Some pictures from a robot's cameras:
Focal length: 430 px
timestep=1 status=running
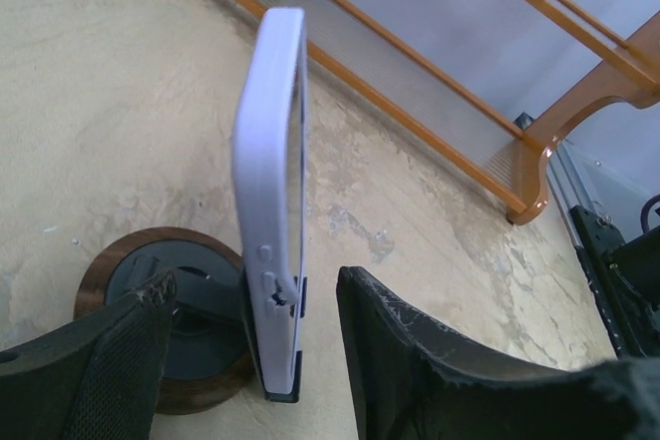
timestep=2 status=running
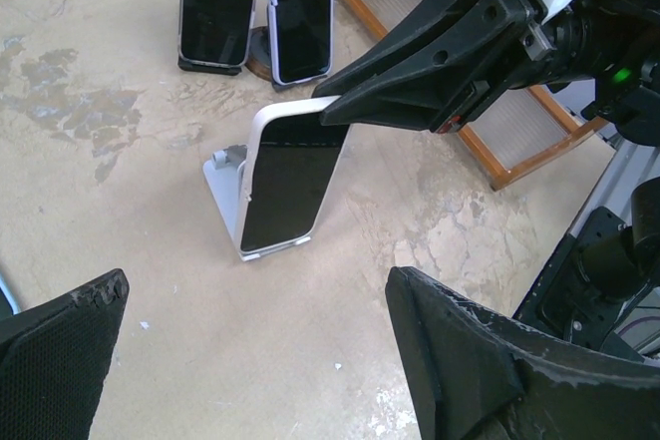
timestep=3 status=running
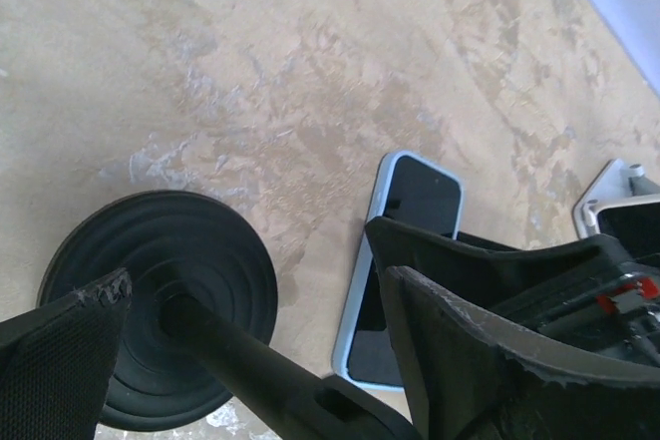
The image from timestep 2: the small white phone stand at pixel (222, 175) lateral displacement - 5.6 cm left
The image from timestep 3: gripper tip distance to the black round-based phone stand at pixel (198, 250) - 6.8 cm
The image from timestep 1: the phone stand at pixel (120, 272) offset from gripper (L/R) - 7.0 cm left
